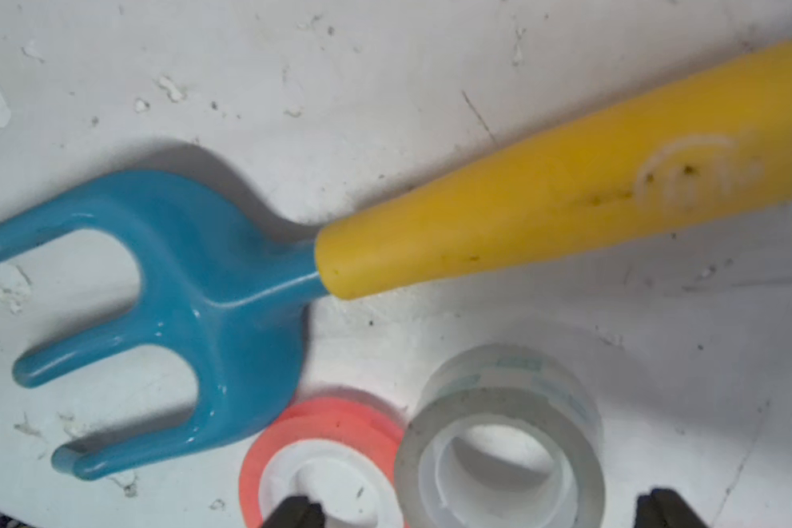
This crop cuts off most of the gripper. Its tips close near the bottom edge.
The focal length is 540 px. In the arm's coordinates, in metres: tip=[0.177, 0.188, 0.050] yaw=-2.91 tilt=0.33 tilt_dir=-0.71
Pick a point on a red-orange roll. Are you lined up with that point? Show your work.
Red-orange roll: pixel (264, 459)
Where the gripper would land: (498, 441)
Error right in the picture: about -0.064 m
Error up in the picture: about -0.018 m
Picture right, in the arm's axes = (cos(yaw), sin(yaw)) = (cos(-2.91), sin(-2.91)) = (-0.973, -0.230)
Picture up, in the arm's axes = (-sin(yaw), cos(yaw)) = (0.230, -0.973)
Move = error right * picture right + error up * picture up = -0.064 * (-0.973, -0.230) + (-0.018) * (0.230, -0.973) = (0.058, 0.032) m
Target = tip + move = (0.177, 0.188) + (0.058, 0.032) = (0.235, 0.220) m
Distance to move = sqrt(0.058^2 + 0.032^2) = 0.066 m
Lined up (within 0.02 m)? 0.066 >= 0.02, so no
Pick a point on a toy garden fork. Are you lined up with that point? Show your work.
Toy garden fork: pixel (213, 279)
Where the gripper would land: (498, 441)
Error right in the picture: about -0.067 m
Error up in the picture: about 0.030 m
Picture right, in the arm's axes = (cos(yaw), sin(yaw)) = (cos(-2.91), sin(-2.91)) = (-0.973, -0.230)
Picture up, in the arm's axes = (-sin(yaw), cos(yaw)) = (0.230, -0.973)
Move = error right * picture right + error up * picture up = -0.067 * (-0.973, -0.230) + 0.030 * (0.230, -0.973) = (0.072, -0.014) m
Target = tip + move = (0.177, 0.188) + (0.072, -0.014) = (0.249, 0.174) m
Distance to move = sqrt(0.072^2 + (-0.014)^2) = 0.073 m
Lined up (within 0.02 m)? 0.073 >= 0.02, so no
